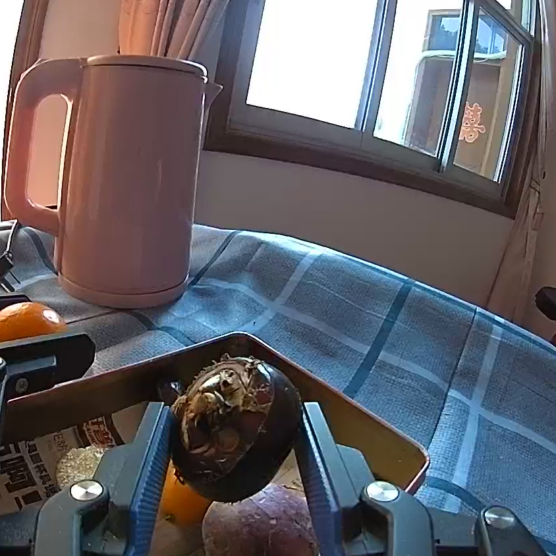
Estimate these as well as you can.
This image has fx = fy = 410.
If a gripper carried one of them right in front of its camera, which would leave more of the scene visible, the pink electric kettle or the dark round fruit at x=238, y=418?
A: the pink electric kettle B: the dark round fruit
B
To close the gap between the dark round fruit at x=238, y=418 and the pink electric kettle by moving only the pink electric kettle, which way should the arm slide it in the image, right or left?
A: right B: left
A
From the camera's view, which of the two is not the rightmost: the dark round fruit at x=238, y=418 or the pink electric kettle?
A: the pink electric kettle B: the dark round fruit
A
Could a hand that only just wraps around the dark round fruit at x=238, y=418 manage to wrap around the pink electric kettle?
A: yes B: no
B
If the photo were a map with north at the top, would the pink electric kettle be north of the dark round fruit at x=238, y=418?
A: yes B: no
A
